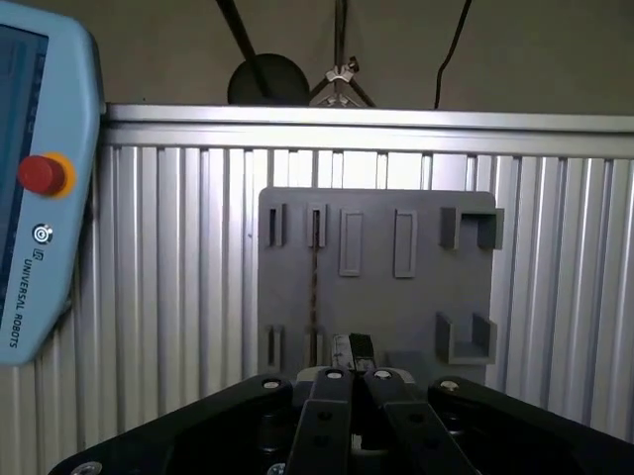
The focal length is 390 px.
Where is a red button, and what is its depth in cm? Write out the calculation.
Location: (41, 173)
Edge pixels: (36, 192), (48, 157)
Span in the image = √((48 - 36)² + (192 - 157)²) = 37 px
Physical span ≈ 2.8 cm
Distance from the camera = focal length · physical span / span in the image = 390 · 2.8 / 37 = 29.5 cm
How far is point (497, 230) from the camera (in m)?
0.305
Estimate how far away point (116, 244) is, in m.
0.359
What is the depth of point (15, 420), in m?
0.373
